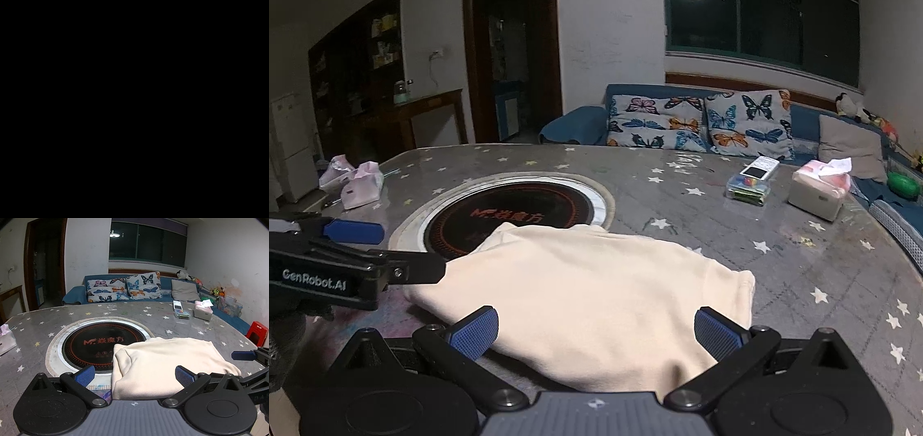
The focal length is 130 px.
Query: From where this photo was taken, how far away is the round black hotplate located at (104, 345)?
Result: 32.4 centimeters
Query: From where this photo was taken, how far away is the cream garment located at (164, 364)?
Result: 24.6 centimeters
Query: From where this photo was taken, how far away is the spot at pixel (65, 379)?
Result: 8.0 centimeters
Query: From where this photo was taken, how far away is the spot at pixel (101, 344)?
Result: 32.9 centimeters
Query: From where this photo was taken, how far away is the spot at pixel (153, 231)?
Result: 219.5 centimeters
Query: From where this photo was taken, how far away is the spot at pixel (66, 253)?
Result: 151.2 centimeters
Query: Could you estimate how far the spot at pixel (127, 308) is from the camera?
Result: 55.6 centimeters
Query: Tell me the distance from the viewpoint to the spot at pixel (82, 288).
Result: 159.5 centimeters
